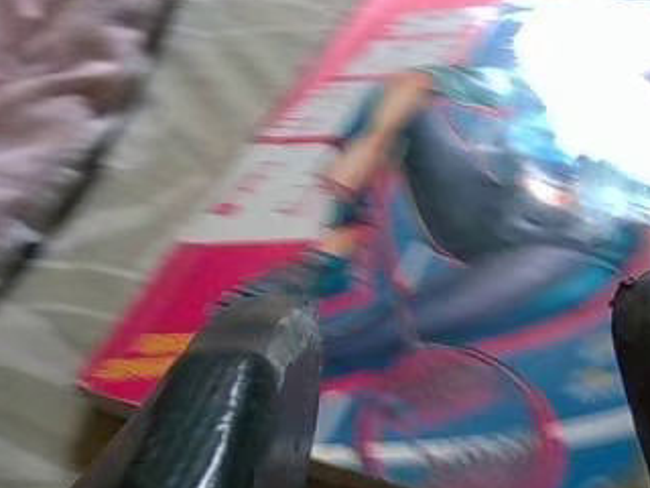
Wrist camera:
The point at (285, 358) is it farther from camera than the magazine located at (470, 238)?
no

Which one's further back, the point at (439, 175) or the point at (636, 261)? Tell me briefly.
Looks like the point at (439, 175).

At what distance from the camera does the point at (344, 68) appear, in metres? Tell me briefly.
Somewhere near 0.238 m.

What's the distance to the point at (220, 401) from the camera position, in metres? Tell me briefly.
It's about 0.067 m away.

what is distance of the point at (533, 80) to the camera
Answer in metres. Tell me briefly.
0.216 m from the camera.

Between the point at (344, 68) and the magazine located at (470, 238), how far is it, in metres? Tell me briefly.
Looks like 0.078 m.

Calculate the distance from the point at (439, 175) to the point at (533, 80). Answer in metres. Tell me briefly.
It's about 0.043 m.

